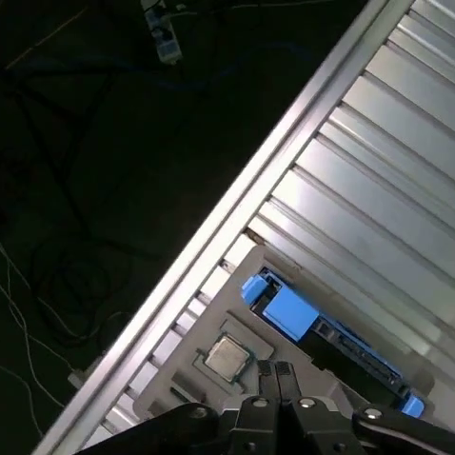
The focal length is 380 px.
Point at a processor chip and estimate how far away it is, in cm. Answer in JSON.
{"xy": [227, 359], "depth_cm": 35.1}
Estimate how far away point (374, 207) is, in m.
0.373
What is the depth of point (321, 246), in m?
0.373
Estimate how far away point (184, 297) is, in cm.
37.6
